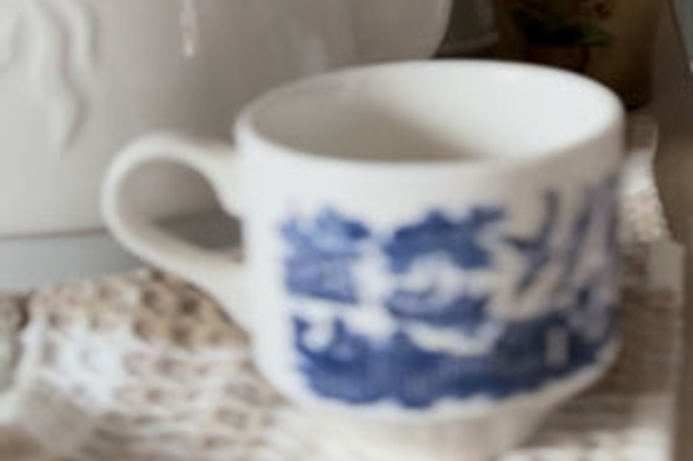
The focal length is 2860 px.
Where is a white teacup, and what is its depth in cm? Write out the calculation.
Pixel: (412, 245)
Opposite edges: (103, 205), (616, 270)
Span in pixels = sqrt((616 - 103)^2 + (270 - 205)^2) = 517 px
Physical span: about 10.8 cm
Depth = focal length * physical span / span in pixels = 2860 * 10.8 / 517 = 59.7 cm
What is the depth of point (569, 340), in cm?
60.3
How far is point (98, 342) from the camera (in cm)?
65.3
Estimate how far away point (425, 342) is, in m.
0.59
